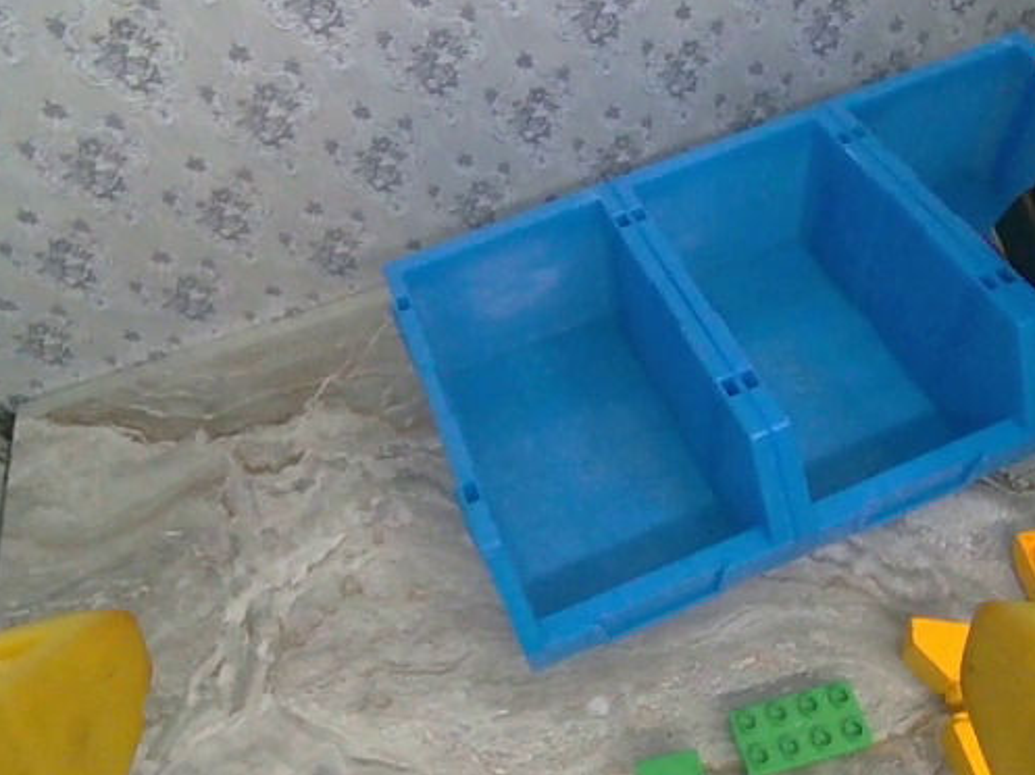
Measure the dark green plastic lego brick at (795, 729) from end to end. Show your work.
Actual span ≈ 6.4 cm
Edge pixels: (737, 747), (861, 711)
Apparent span = √((861 - 737)² + (747 - 711)²) = 129 px
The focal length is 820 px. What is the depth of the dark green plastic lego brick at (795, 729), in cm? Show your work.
Depth = focal length × actual span / apparent span = 820 × 6.4 / 129 = 40.7 cm
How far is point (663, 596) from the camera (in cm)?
42.3
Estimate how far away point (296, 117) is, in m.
0.542
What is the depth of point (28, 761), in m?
0.074
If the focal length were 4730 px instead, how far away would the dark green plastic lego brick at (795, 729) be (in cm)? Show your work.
Depth = focal length × actual span / apparent span = 4730 × 6.4 / 129 = 234.7 cm
